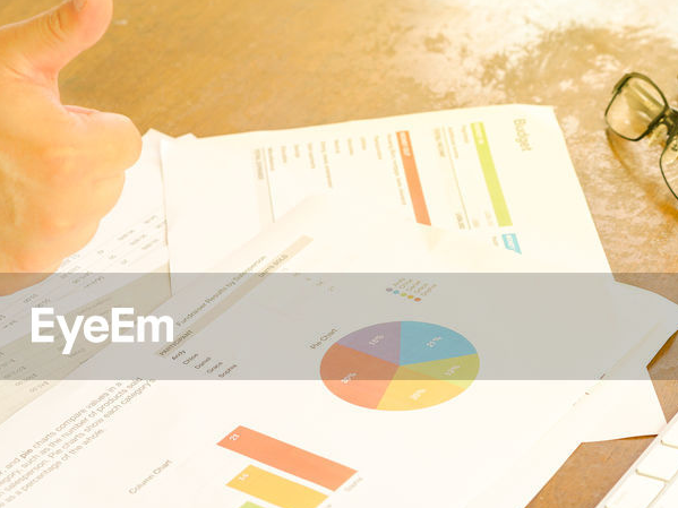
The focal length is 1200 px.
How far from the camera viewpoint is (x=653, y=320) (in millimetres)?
751

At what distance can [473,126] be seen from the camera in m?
0.95

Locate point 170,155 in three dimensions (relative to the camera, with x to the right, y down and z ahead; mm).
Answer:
(-133, -78, 943)

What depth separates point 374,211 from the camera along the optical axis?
85cm

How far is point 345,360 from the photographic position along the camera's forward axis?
715 mm

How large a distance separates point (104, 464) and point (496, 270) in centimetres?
28

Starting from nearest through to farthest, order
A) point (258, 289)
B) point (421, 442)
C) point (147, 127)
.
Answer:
point (421, 442)
point (258, 289)
point (147, 127)

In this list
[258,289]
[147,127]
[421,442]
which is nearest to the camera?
[421,442]

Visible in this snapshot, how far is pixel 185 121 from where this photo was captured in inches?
38.9

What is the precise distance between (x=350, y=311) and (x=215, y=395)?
0.35ft

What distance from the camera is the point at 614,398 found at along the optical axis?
70cm

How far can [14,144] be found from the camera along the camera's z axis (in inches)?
28.1

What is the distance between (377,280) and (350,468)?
0.55 feet

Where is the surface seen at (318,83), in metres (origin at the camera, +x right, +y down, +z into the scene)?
(-0.02, -0.14, 1.02)

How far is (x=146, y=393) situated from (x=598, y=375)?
0.26 meters

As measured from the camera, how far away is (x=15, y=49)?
705 millimetres

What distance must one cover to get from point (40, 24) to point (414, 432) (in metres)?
0.32

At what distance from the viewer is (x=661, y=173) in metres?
0.89

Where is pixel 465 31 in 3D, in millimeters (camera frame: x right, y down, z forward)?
(108, -191, 1065)

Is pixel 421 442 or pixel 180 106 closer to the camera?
pixel 421 442

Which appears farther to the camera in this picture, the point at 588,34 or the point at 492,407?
the point at 588,34

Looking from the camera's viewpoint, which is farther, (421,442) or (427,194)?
(427,194)

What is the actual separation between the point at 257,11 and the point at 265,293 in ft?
1.39
